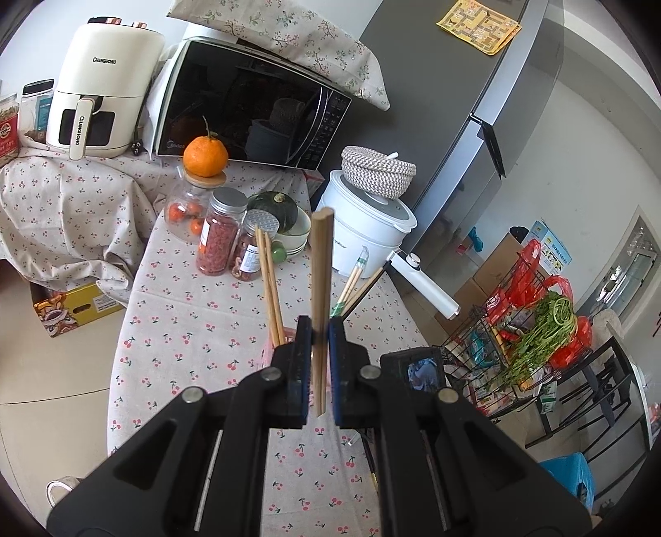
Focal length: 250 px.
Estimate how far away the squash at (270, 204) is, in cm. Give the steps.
Physical size ≈ 10.0 cm
Opposite edges: (256, 194), (295, 222)
Size in the image = sqrt((295 - 256)^2 + (222 - 194)^2) = 48 px
Distance = focal length * physical size / size in the image = 250 * 10.0 / 48 = 52.1 cm
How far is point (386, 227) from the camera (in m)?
0.503
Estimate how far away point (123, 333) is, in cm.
25.9
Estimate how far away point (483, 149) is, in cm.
55.8
